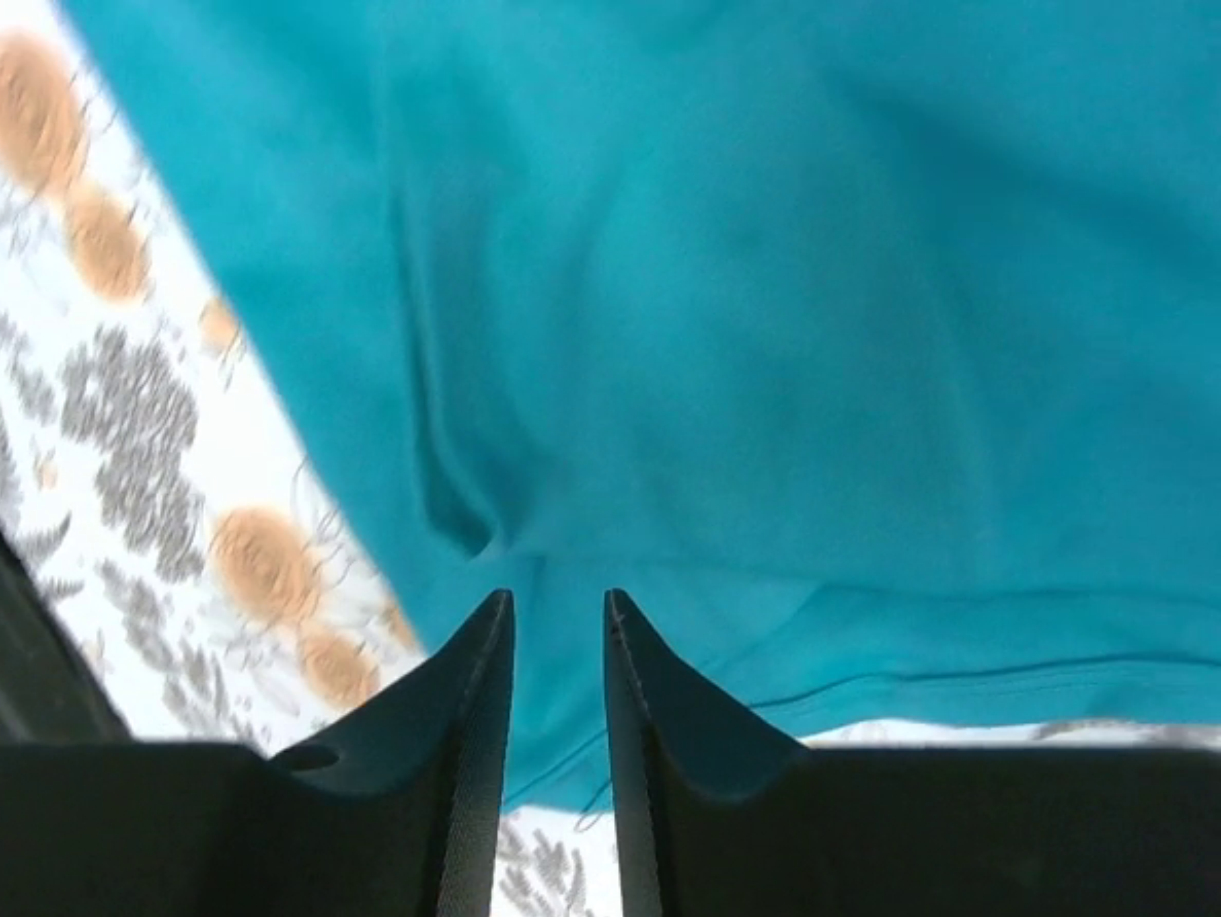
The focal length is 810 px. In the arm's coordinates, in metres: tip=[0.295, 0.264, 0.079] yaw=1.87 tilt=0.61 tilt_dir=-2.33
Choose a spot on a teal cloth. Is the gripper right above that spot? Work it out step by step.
Teal cloth: pixel (794, 319)
Spot straight below the gripper: (631, 508)
Error right in the picture: about 0.034 m
Error up in the picture: about 0.047 m
Picture right, in the arm's axes = (cos(yaw), sin(yaw)) = (cos(1.87), sin(1.87)) = (-0.295, 0.956)
Picture up, in the arm's axes = (-sin(yaw), cos(yaw)) = (-0.956, -0.295)
Move = error right * picture right + error up * picture up = 0.034 * (-0.295, 0.956) + 0.047 * (-0.956, -0.295) = (-0.055, 0.019) m
Goal = tip + move = (0.295, 0.264) + (-0.055, 0.019) = (0.240, 0.283) m
Distance to move = sqrt((-0.055)^2 + 0.019^2) = 0.058 m
Lined up (within 0.02 m)? 0.058 >= 0.02, so no
